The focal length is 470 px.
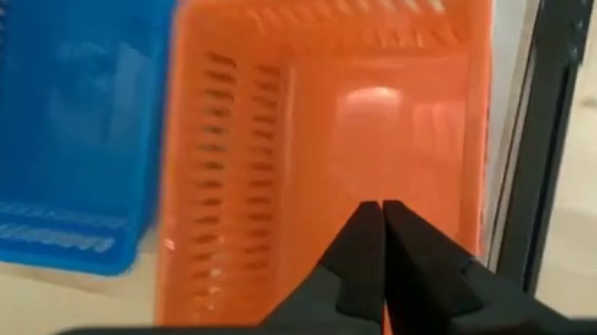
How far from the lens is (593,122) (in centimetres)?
34.6

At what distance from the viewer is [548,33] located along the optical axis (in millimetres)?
192

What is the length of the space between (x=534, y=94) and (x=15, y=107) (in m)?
0.25

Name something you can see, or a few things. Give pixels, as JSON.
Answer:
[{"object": "orange basket", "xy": [335, 134]}]

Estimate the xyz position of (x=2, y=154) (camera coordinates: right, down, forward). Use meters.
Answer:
(-0.151, -0.007, 0.247)

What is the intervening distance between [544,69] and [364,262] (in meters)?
0.17

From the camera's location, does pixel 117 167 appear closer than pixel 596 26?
Yes

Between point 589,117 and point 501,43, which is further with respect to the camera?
point 589,117

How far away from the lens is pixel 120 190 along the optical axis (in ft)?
0.77

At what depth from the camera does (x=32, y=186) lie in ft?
0.80

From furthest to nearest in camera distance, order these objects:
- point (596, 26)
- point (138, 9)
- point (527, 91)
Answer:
point (596, 26), point (138, 9), point (527, 91)

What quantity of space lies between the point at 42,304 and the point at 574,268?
0.43 metres

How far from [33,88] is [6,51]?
0.02 meters

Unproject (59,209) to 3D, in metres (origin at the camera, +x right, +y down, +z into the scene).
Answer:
(-0.118, 0.020, 0.241)

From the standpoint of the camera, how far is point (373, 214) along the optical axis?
0.09m

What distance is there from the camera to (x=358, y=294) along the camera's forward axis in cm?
6.4

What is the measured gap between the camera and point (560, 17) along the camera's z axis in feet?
0.62

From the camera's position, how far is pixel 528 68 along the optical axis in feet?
0.67
